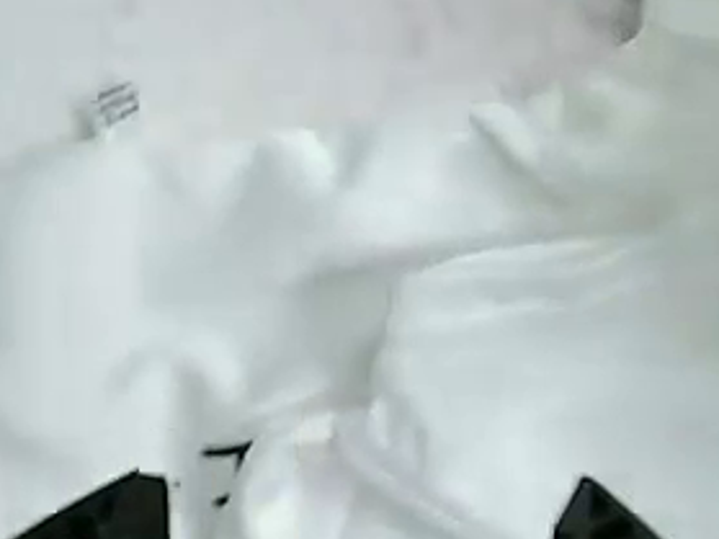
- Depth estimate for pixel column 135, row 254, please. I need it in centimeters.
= 27.3
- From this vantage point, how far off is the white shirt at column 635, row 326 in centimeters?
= 26.8
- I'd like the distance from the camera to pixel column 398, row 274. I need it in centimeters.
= 27.0
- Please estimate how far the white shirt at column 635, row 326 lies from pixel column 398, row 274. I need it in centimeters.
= 5.3
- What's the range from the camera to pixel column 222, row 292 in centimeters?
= 27.2
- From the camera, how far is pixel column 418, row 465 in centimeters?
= 27.2
